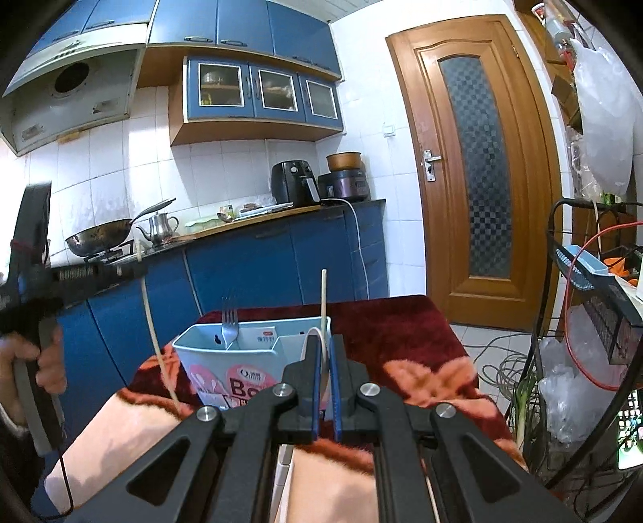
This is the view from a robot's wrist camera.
**depth from camera for point (241, 335)
In cm, please. Roughly is fine.**
About 29 cm from the camera.

**Tell me whether point (417, 291) is closer to the camera than point (479, 213).**
no

**Can you tell how far point (419, 235) is from the camera in cm? Roughly is fine.**
144 cm.

**Compute the depth of point (439, 217) in camera coordinates. In cm, please. Roughly is fine.**
It's about 123 cm away.

**From point (503, 227), how far is point (479, 213) in cm? Roughly is fine.**
16 cm or so.

**Between point (417, 291) and point (439, 217), what's the distance in cm? Roughly is fine.**
That's roughly 56 cm.

